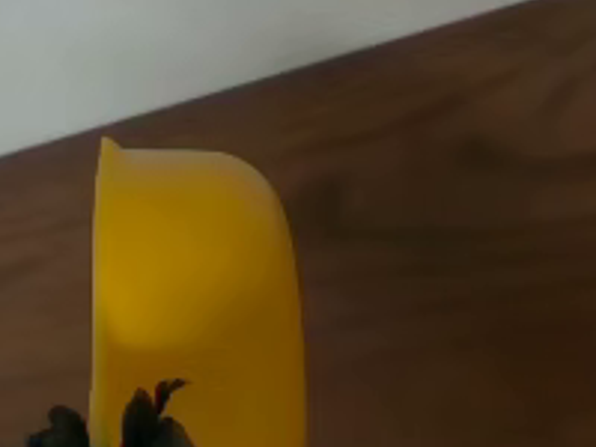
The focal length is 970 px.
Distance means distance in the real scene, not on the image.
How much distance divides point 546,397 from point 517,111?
0.142 metres

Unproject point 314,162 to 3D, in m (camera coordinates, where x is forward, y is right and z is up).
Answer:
(0.470, 0.006, 0.029)

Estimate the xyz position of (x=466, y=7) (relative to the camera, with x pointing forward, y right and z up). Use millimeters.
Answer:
(506, 81, 108)

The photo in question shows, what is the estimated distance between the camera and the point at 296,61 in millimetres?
497

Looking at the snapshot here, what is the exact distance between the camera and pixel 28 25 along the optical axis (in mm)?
422

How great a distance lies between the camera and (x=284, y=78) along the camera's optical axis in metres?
0.498

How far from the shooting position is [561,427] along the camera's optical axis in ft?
1.305

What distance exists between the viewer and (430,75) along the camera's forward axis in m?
0.494

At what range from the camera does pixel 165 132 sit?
1.593 ft

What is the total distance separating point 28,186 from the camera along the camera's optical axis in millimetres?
473

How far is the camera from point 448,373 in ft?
1.350

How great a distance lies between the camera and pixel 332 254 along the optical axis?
44.5cm

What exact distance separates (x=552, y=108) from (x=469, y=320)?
120 mm

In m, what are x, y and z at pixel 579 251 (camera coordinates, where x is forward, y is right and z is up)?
(0.440, 0.113, -0.011)
